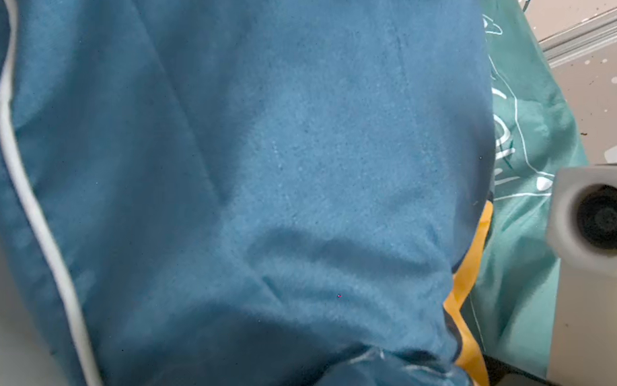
Q: the point at (505, 319) vs the point at (601, 259), which is further away
Reply in plain English.
A: Between the point at (505, 319) and the point at (601, 259), the greater distance from the camera belongs to the point at (505, 319).
Q: Along the viewing direction, how far away is the point at (327, 356)? Round it. Reply in plain English.
A: In this image, the depth of the point at (327, 356) is roughly 4 in.
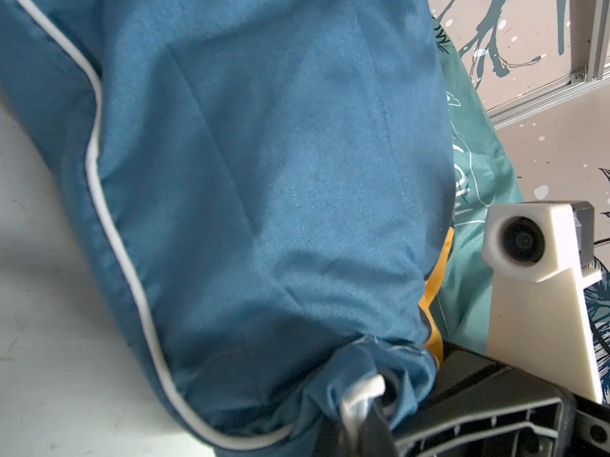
Q: the point at (290, 274) vs the point at (444, 230), which is further away
Reply in plain English.
A: Between the point at (290, 274) and the point at (444, 230), the greater distance from the camera belongs to the point at (444, 230).
Q: Along the viewing direction, how far away is the point at (450, 12)? Round it. Reply in plain English.
A: In this image, the depth of the point at (450, 12) is roughly 23 in.
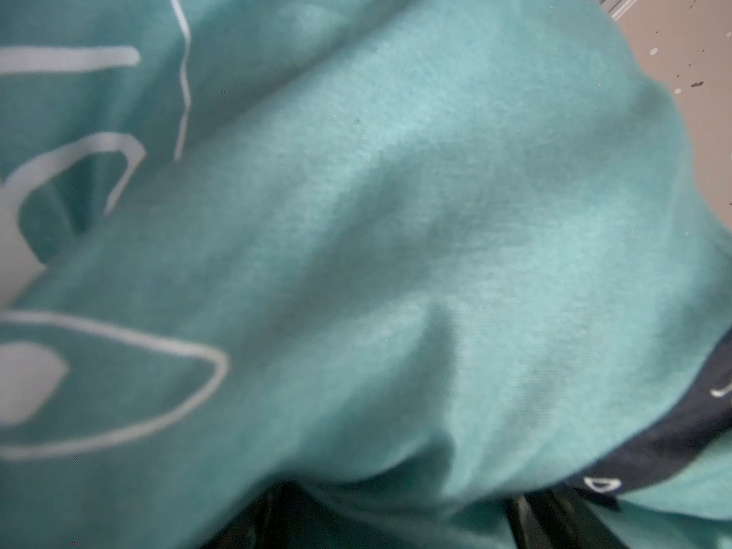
Q: Along the viewing direction, how far away is the point at (520, 71)? Round it. Reply in plain English.
A: In this image, the depth of the point at (520, 71) is roughly 3 in.
